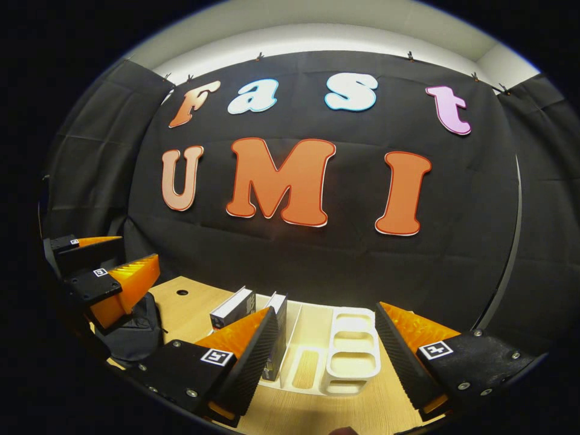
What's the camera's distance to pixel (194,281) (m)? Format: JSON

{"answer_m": 0.847}

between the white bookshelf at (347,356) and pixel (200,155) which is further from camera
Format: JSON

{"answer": "pixel (200,155)"}

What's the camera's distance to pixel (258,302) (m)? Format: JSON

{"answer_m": 0.475}

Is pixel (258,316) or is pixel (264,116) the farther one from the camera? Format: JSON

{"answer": "pixel (264,116)"}

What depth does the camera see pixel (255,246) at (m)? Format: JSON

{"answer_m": 0.699}

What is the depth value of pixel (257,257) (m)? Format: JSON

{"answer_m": 0.706}

